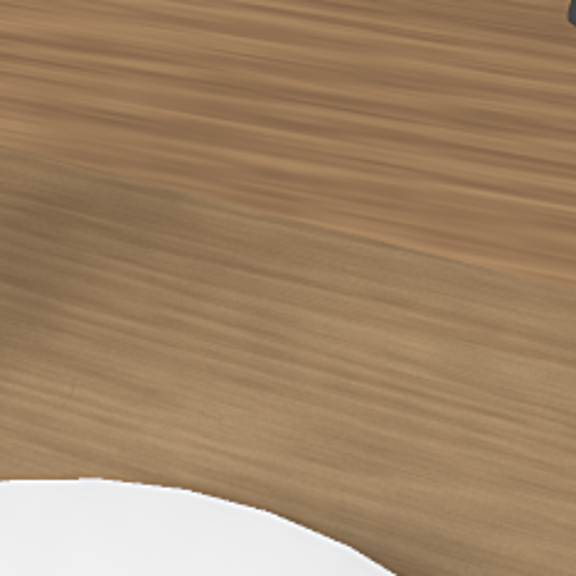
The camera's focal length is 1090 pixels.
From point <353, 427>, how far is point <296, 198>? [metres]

roughly 0.085 m

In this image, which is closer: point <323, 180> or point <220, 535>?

The nearer one is point <220, 535>.

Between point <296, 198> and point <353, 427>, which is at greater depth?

Point <296, 198>, it's more distant.

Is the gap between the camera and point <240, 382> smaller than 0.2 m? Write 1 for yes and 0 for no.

0

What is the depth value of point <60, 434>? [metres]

That's 0.232 m.

